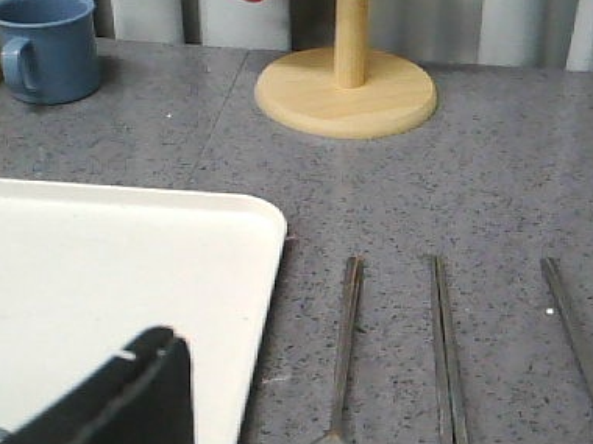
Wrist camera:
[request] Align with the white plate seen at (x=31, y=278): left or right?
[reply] left
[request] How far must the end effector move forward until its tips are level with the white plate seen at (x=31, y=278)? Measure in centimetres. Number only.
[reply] 27.2
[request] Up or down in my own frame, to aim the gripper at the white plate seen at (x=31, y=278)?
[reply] down
